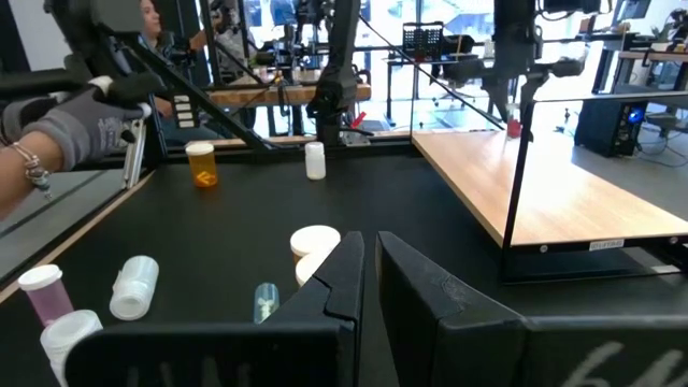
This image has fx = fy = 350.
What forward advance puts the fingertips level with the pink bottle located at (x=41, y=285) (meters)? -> The pink bottle located at (x=41, y=285) is 0.115m ahead.
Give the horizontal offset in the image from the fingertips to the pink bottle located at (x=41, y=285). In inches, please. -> Just about 9.1in left.
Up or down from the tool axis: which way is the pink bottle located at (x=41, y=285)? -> It's down in the gripper's frame.
